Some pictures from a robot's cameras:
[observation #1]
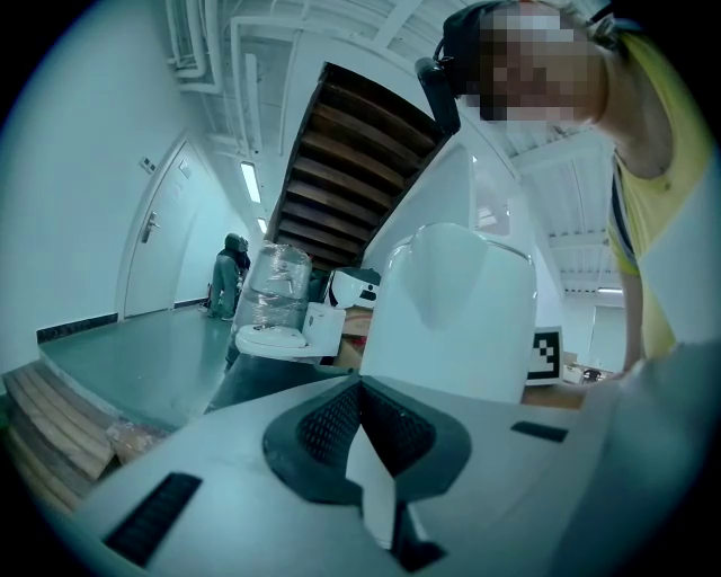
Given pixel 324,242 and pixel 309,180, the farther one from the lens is pixel 324,242.
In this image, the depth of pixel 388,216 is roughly 2.01 meters.
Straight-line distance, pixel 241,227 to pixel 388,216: 4.20 meters.
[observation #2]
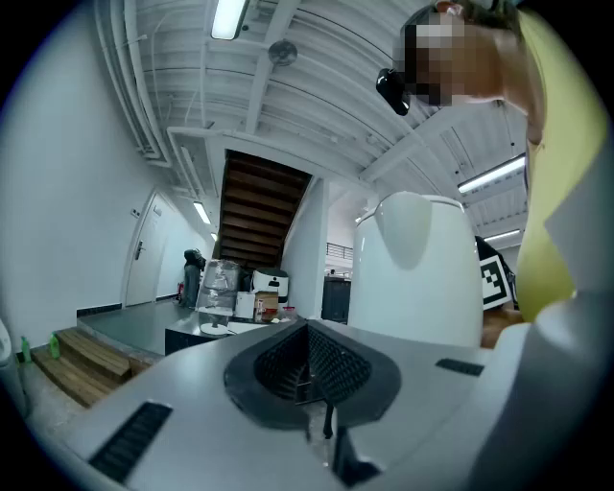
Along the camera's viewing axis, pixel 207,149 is 1.53 meters out.
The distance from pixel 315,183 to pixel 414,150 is 1.53 meters.
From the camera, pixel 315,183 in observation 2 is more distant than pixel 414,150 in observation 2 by 0.97 meters.
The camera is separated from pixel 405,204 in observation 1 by 2.02 meters.
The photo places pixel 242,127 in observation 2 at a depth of 1.44 meters.
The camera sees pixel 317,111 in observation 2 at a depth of 1.31 meters.
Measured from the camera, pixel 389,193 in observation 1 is 1.87 meters away.
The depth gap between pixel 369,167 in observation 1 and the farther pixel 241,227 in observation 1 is 2.42 meters.
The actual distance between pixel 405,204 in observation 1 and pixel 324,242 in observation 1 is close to 1.20 meters.
